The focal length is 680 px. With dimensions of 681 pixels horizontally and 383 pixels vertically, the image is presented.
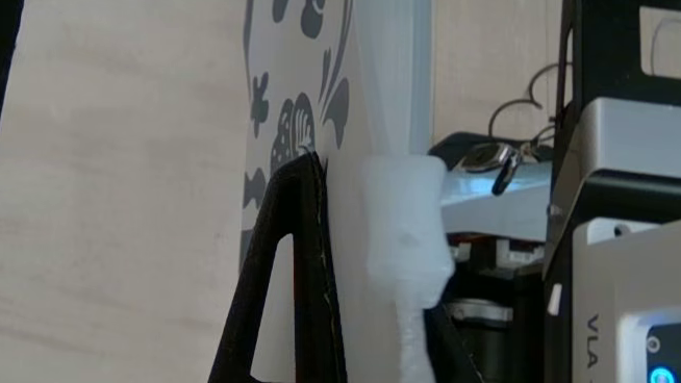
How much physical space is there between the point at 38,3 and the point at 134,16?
1.52 inches

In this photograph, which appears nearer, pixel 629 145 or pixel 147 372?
pixel 147 372

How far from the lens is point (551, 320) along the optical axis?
1.586 feet

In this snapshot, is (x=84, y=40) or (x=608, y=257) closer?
(x=84, y=40)

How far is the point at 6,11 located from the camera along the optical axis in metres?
0.070

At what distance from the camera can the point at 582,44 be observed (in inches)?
19.47

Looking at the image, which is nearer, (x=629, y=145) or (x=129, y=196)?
(x=129, y=196)

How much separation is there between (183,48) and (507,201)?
0.627m

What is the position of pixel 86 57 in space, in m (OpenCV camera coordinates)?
(-0.100, -0.053, 0.258)

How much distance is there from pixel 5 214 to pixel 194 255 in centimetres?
7.1

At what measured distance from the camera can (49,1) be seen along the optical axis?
0.851 feet

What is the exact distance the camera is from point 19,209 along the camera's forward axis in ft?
0.781

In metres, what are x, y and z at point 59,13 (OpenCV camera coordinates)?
(-0.112, -0.072, 0.259)

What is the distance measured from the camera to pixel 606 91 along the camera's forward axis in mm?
486

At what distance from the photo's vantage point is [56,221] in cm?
24.0

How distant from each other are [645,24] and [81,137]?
1.399ft

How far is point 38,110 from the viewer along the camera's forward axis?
0.248m

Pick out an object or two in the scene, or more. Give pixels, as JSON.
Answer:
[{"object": "white zip slider", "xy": [403, 233]}]
